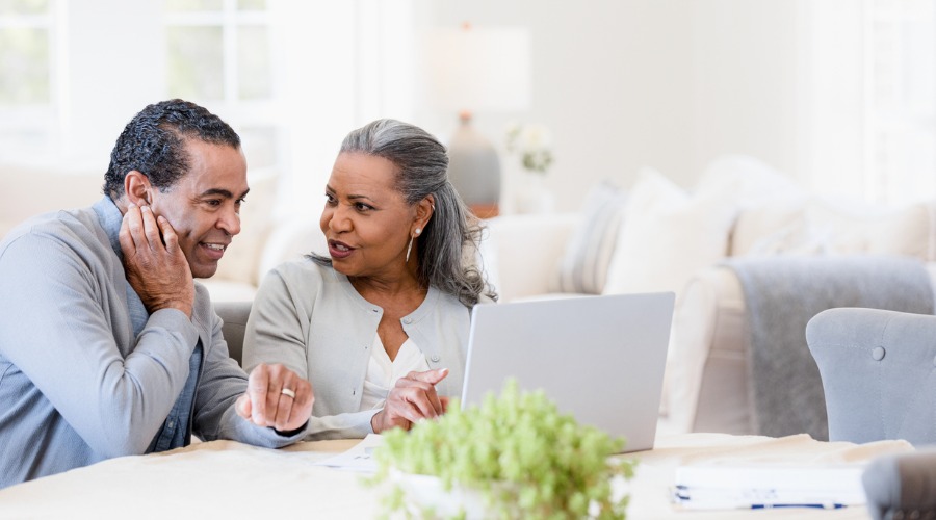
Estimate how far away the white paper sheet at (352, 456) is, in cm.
275.7
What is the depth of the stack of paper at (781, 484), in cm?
255.1
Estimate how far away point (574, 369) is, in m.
2.707
